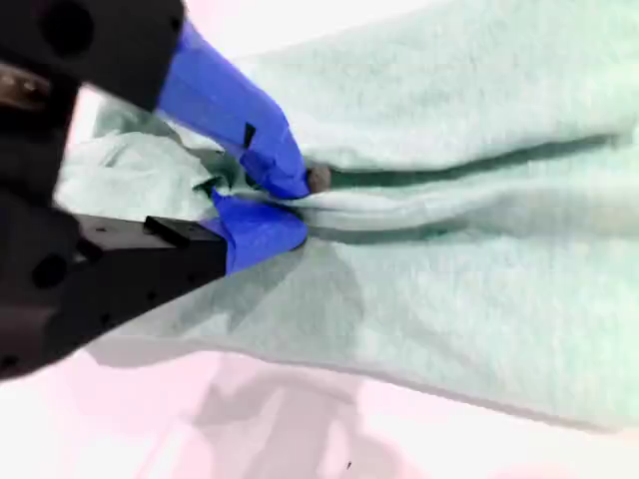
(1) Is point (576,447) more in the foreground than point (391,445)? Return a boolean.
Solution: True
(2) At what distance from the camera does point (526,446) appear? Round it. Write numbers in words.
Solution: Twelve centimetres.
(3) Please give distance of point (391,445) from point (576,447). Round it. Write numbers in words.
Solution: Five centimetres.
